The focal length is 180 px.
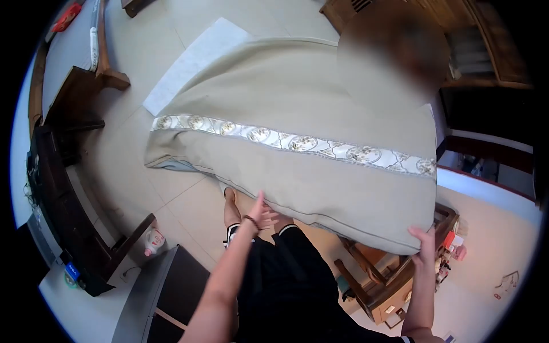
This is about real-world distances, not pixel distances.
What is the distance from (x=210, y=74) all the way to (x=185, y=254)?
1489 mm

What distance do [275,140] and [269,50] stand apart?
0.608 meters

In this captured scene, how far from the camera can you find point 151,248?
3.321ft

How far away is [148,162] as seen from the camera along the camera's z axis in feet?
3.576

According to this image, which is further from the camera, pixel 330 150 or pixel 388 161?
pixel 330 150

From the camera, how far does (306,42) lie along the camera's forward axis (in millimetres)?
859

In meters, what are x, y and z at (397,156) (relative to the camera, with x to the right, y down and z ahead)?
(0.396, -0.038, 0.489)

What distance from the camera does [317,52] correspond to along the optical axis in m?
0.889

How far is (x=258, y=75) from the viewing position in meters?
0.996

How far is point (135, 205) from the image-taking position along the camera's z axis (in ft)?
3.942

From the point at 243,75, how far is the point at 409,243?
1143 millimetres

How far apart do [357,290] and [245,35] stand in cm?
263.2

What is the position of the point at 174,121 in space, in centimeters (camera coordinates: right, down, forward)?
(-70.4, -31.2, 101.1)

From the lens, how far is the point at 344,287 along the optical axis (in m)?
1.525

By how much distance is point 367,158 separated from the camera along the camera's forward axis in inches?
20.96

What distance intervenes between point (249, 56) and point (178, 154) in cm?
80.9

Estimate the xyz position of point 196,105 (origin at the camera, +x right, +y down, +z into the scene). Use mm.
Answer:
(-539, -403, 1006)

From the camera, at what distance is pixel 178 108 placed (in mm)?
982

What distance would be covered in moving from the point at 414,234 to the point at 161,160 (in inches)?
56.86
